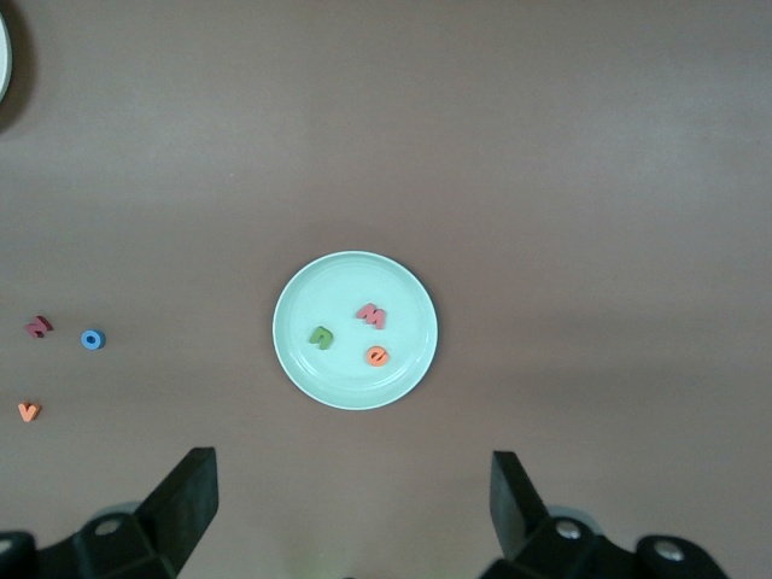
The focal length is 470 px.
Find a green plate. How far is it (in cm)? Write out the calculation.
Position in the image: (300, 362)
Edges: (273, 330), (438, 330)
Size in the image = 438 − 273 = 165 px
Physical size ≈ 20.0 cm
Distance = focal length × physical size / size in the image = 470 × 20.0 / 165 = 57.0 cm
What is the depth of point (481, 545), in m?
0.636
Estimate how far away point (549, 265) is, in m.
0.567
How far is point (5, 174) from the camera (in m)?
0.563
